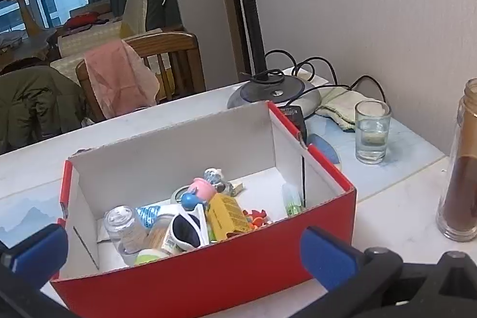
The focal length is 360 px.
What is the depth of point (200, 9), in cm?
217.0
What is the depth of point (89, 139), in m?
0.73
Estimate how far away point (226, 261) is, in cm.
29.7
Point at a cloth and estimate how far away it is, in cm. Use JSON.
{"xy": [124, 85], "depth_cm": 129.3}
